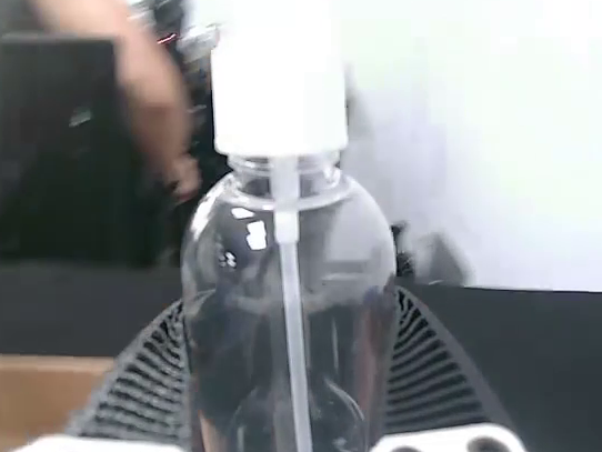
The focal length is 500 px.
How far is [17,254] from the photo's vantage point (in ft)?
2.311

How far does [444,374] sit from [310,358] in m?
0.026

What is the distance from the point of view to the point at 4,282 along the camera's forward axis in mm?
440

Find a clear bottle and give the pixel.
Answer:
(287, 315)

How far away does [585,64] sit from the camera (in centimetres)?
77.2

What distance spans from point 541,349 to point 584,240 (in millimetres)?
441

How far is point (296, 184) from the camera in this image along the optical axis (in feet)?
0.317

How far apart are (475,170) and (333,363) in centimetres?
108.3

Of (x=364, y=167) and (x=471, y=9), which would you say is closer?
(x=471, y=9)

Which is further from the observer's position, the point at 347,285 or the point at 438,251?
the point at 438,251

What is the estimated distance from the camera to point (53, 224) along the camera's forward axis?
703mm

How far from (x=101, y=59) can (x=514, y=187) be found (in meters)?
0.760

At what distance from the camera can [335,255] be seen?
100 mm

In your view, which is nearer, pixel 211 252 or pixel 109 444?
pixel 109 444

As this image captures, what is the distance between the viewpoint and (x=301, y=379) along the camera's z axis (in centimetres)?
10.4

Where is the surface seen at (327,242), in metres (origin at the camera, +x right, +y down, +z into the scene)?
(0.005, 0.003, 0.099)

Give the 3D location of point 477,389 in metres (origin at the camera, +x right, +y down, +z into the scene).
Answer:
(0.031, 0.029, 0.089)

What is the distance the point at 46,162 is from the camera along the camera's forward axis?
0.663 metres
